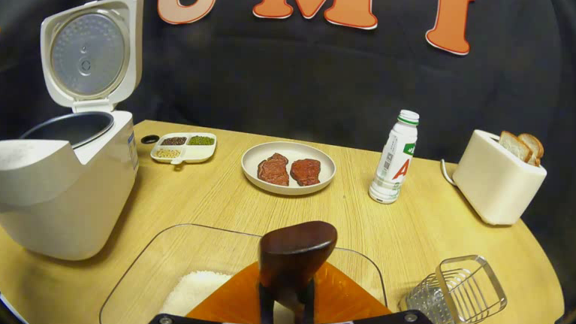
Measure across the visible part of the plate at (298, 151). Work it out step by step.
Actual size ≈ 20.0 cm
Opposite edges: (242, 168), (336, 168)
Size in pixels = 336 − 242 = 94 px
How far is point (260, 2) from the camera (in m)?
0.567
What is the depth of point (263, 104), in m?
0.731
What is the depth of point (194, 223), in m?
0.342
